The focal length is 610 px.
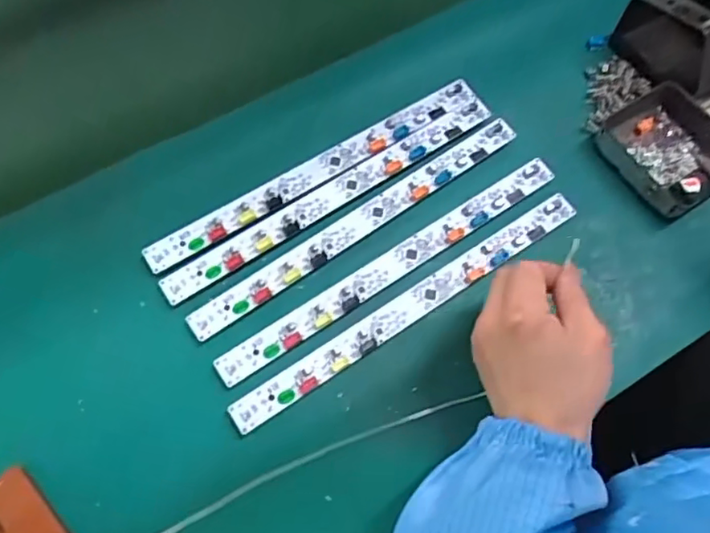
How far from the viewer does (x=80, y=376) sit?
417 millimetres

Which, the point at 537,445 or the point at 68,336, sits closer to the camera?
the point at 537,445

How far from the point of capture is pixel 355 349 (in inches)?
16.39

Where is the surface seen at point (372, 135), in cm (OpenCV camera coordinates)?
(1.4, -10.3, 47.5)

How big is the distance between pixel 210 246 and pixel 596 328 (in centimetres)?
26.8

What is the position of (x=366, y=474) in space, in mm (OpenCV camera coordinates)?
(8, 136, 395)

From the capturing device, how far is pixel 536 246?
449 millimetres

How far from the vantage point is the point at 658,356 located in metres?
0.424

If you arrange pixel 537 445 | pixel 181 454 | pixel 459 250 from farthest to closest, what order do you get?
pixel 459 250 → pixel 181 454 → pixel 537 445

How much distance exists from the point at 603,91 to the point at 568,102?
0.030 m

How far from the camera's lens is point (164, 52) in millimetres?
885

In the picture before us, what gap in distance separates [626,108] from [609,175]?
0.190 feet

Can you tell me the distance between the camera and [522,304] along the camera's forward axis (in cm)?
34.4

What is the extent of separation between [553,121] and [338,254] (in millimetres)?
218

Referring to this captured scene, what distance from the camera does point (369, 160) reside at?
46.9 centimetres

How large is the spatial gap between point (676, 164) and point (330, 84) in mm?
283

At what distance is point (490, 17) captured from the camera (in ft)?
1.734

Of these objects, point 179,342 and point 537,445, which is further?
point 179,342

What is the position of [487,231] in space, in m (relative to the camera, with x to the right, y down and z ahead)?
(0.099, -0.026, 0.450)

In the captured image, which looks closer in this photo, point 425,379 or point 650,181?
point 425,379

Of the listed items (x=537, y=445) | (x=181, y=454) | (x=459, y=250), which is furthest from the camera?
(x=459, y=250)

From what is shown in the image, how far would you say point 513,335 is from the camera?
13.32 inches

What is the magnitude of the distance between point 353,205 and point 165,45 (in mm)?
561
